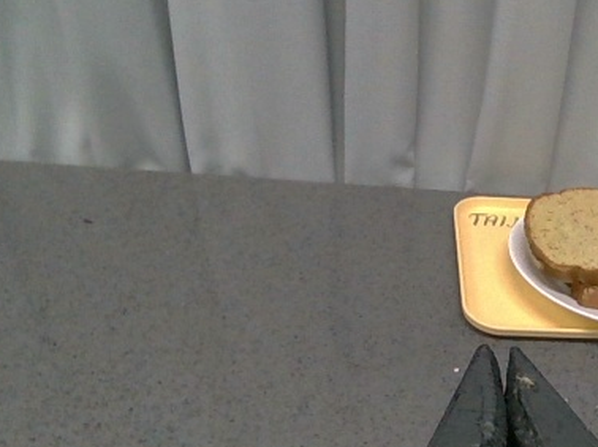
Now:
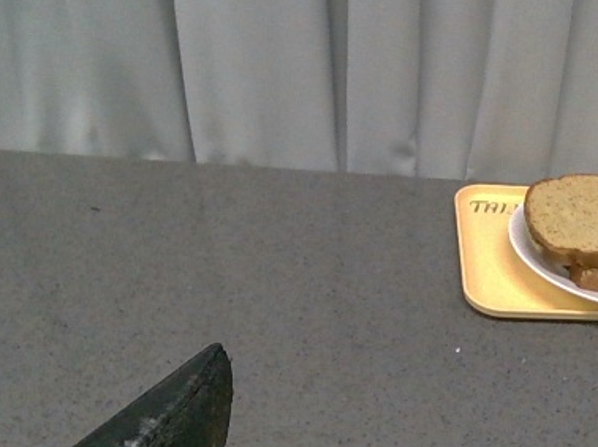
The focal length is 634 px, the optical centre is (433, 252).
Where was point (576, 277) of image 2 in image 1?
[578, 294]
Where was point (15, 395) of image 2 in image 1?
[0, 418]
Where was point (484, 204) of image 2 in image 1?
[484, 217]
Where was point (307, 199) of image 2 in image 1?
[304, 211]
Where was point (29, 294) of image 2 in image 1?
[18, 310]
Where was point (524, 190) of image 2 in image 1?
[524, 203]
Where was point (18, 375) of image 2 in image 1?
[4, 396]
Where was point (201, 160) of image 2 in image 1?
[196, 170]
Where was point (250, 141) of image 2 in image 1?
[246, 151]
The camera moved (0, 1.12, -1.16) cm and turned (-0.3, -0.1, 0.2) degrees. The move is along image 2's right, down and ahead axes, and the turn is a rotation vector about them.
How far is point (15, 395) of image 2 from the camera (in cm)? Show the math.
Match in image 1: (0, 418)
Lens distortion: small
Corrected for the turn = (0, 418) rotated by (0.3, 0.1, -0.2) degrees = (3, 416)
Disparity in y = 416 - 395 = 21 px
Pixels from centre = 416 - 252 = 164 px
Depth = (focal length * move down - pixels from centre * move ahead) / disparity = (634 * 1.12 - 164 * (-1.16)) / 21 = (710.08 - (-190.24)) / 21 = 900.32 / 21 = 42.9 cm
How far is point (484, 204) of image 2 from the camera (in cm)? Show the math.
Match in image 1: (484, 217)
Lens distortion: small
Corrected for the turn = (484, 217) rotated by (0.3, 0.1, -0.2) degrees = (485, 213)
Disparity in y = 213 - 204 = 9 px, too small to triangulate
Estimated depth ~ 71.2 cm
